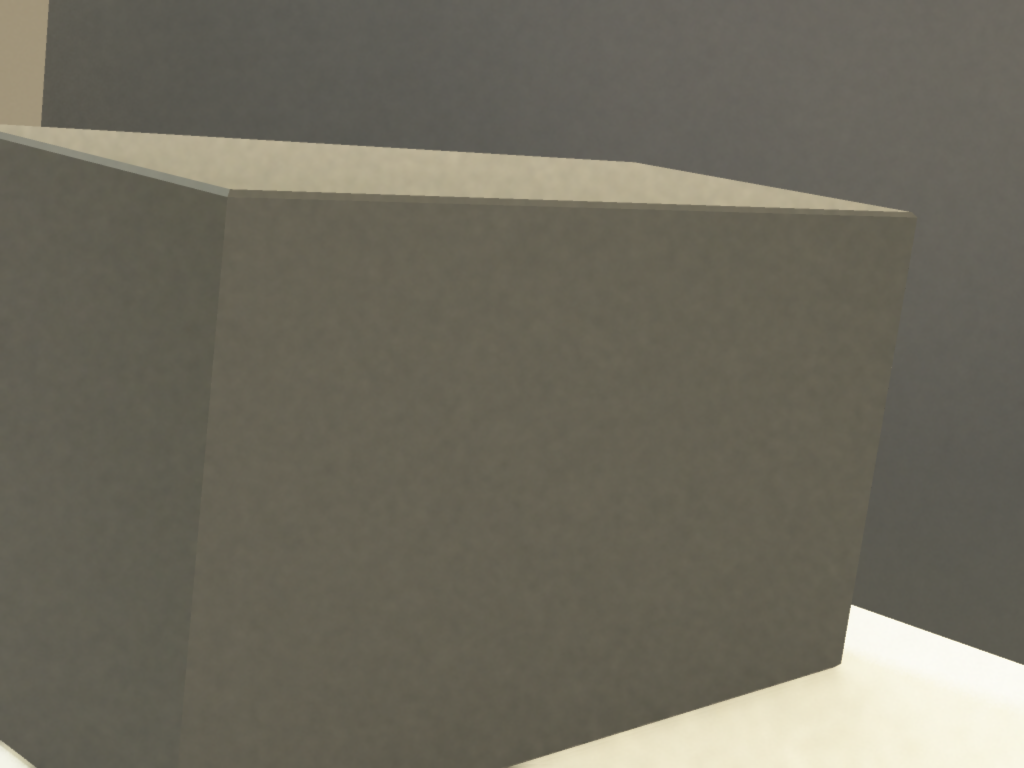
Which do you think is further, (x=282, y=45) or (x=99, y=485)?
(x=282, y=45)

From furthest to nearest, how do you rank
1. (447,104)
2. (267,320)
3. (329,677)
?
1. (447,104)
2. (329,677)
3. (267,320)

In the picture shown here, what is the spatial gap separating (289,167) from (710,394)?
0.076 meters

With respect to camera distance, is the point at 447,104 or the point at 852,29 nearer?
the point at 852,29

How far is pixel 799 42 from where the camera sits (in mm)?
531

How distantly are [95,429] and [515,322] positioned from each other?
57 millimetres

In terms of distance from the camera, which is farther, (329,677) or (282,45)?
(282,45)

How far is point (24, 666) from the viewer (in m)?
0.226

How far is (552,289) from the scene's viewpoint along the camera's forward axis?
0.227 m

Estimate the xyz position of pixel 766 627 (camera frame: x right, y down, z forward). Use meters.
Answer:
(0.044, 0.042, 0.284)

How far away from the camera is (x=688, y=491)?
0.260 meters

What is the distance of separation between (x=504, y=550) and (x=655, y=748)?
4.9cm

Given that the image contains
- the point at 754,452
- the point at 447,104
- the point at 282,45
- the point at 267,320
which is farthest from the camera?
the point at 282,45

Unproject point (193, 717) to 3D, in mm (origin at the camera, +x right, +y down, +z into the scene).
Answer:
(-38, 40, 200)

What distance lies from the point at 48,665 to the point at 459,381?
0.219ft

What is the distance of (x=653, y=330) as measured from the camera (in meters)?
0.244

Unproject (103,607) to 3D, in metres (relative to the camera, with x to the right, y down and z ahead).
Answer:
(-0.052, 0.028, 0.210)

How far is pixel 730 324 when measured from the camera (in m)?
0.257

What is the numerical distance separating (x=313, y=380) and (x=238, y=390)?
0.011 metres

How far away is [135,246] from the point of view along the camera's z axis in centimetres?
20.0

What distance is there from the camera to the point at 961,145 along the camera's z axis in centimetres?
49.7

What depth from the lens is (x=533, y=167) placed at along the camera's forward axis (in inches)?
11.10

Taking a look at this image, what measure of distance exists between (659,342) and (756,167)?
311 millimetres
